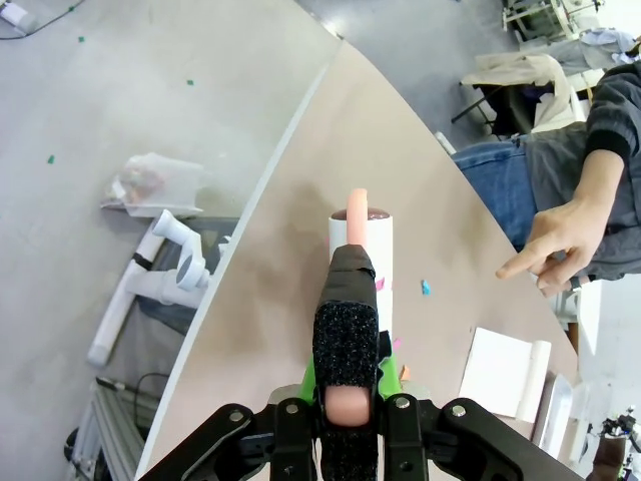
Operator: Work out how far pixel (125, 320) is from the camera's viewpoint. Report lengths in centimeters. Round it. Digits only.
Robot: 90
Operator: i need the depth for pixel (505, 40)
Report lengths in centimeters. Round it. Digits only.
Robot: 343
Operator: Looking at this photo, would you say pixel (365, 287) is nearer to the camera than pixel (125, 141)?
Robot: yes
Operator: Compute the norm of the vector from pixel (125, 141) to pixel (600, 292). Report lengths in centimeters. Round it. Digits only.
Robot: 202
Operator: Estimate how far from the lens pixel (244, 370) is. Report lengths in centimeters. Round it. Digits only.
Robot: 23
Operator: Where along the depth axis is pixel (569, 460), counting from the camera? Report lengths in centimeters. Round it. Digits only.
Robot: 174
Operator: Depth of pixel (600, 292) from the viewer? Report lengths in centimeters. Round it. Digits only.
Robot: 136
